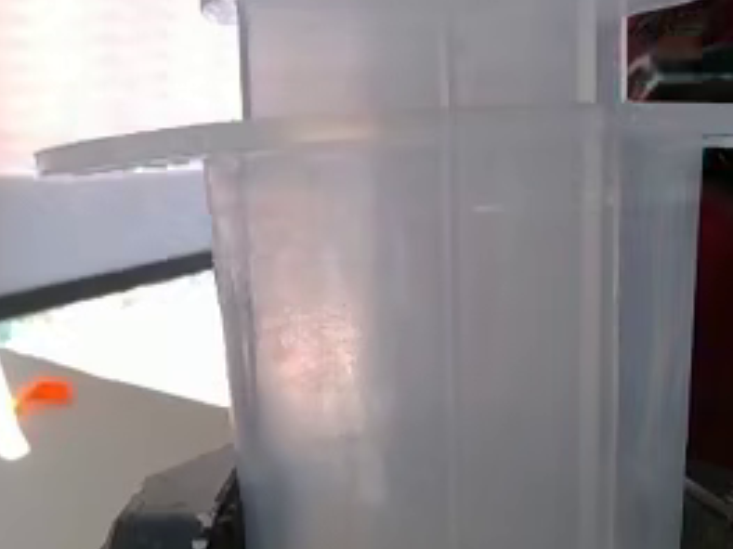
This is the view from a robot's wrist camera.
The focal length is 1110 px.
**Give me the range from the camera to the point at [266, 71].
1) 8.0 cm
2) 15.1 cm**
1) 8.0 cm

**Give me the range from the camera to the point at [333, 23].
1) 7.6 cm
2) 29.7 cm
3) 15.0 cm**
1) 7.6 cm

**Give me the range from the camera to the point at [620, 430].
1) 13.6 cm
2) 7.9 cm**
2) 7.9 cm

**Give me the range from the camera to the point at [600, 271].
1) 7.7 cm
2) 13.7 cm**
1) 7.7 cm

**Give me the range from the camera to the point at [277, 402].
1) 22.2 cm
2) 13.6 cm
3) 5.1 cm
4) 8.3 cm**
4) 8.3 cm

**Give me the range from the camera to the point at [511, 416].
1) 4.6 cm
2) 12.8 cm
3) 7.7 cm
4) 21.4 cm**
3) 7.7 cm

